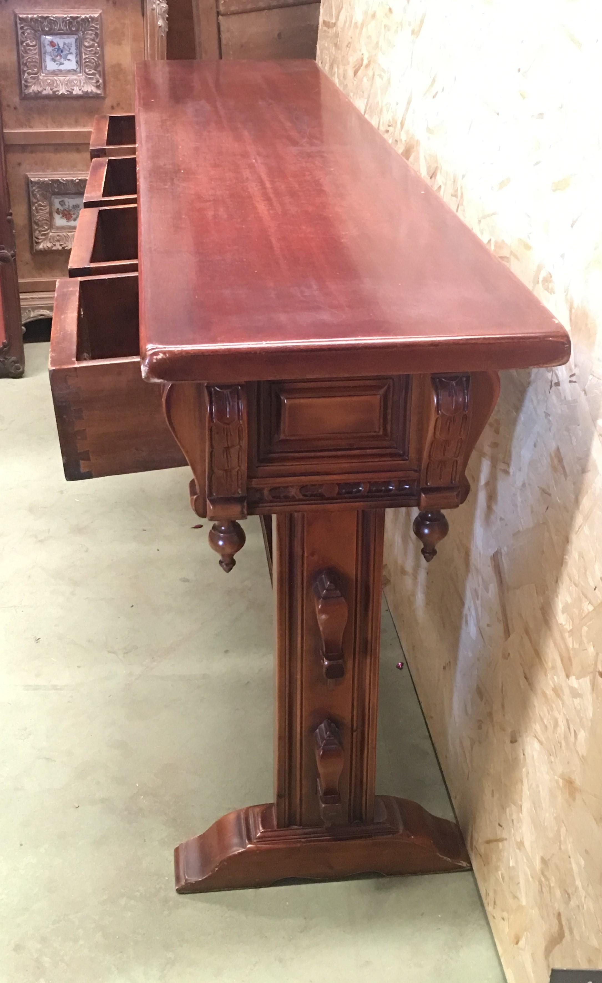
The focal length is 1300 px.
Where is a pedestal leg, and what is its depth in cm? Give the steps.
Pixel: (322, 731)
Opposite edges: (316, 879), (337, 513)
Size in pixels = sqrt((337 - 316)**2 + (879 - 513)**2) = 367 px
Physical size ~ 49.5 cm
Depth = focal length * physical size / size in pixels = 1300 * 49.5 / 367 = 175.3 cm
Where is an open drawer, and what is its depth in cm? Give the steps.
Pixel: (105, 382)
Opposite edges: (85, 279), (121, 474)
Size in pixels = sqrt((121 - 85)**2 + (474 - 279)**2) = 198 px
Physical size ~ 27.1 cm
Depth = focal length * physical size / size in pixels = 1300 * 27.1 / 198 = 177.9 cm
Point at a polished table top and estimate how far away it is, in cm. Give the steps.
Pixel: (306, 241)
Opposite edges: (138, 146), (560, 362)
Size in pixels = sqrt((560 - 138)**2 + (362 - 146)**2) = 474 px
Physical size ~ 55.1 cm
Depth = focal length * physical size / size in pixels = 1300 * 55.1 / 474 = 151.1 cm
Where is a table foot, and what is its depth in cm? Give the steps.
Pixel: (318, 848)
Opposite edges: (174, 857), (460, 837)
Size in pixels = sqrt((460 - 174)**2 + (857 - 837)**2) = 287 px
Physical size ~ 40.7 cm
Depth = focal length * physical size / size in pixels = 1300 * 40.7 / 287 = 184.4 cm
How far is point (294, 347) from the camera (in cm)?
132.2
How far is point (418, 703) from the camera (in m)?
2.18
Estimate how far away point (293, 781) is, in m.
1.79
